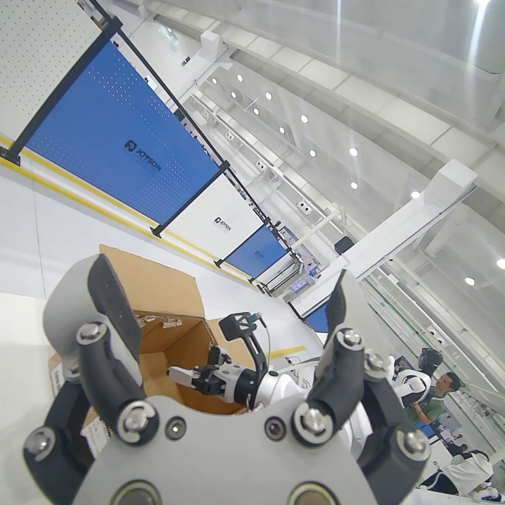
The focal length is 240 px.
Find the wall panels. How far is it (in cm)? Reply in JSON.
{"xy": [122, 143], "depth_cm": 193.0}
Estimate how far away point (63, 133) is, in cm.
167.5
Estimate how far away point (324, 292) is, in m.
6.736
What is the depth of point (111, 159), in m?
1.984
